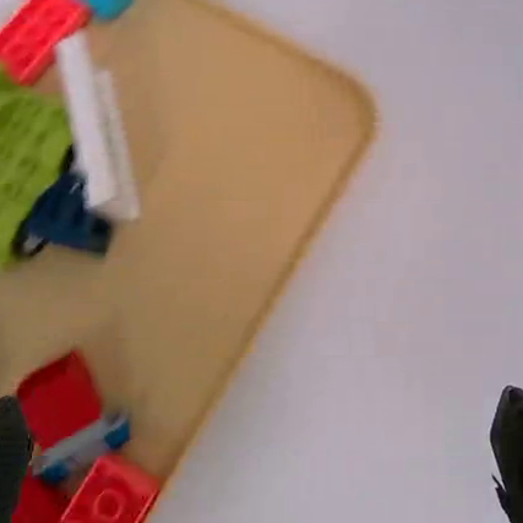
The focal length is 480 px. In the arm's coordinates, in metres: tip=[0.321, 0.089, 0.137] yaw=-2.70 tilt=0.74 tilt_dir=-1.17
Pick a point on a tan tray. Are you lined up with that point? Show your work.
Tan tray: at (223, 165)
Spot straight below the gripper: (247, 396)
Gap right in the image: about -0.015 m
Gap up in the image: about 0.131 m
Image right, in the arm's axes = (cos(yaw), sin(yaw)) = (cos(-2.70), sin(-2.70)) = (-0.904, -0.427)
Image up, in the arm's axes = (-sin(yaw), cos(yaw)) = (0.427, -0.904)
Move = gap right * image right + gap up * image up = -0.015 * (-0.904, -0.427) + 0.131 * (0.427, -0.904) = (0.069, -0.112) m
New position = tip + move = (0.321, 0.089) + (0.069, -0.112) = (0.390, -0.023) m
Length of the move = sqrt(0.069^2 + (-0.112)^2) = 0.132 m
Lined up (within 0.02 m)? 0.132 >= 0.02, so no
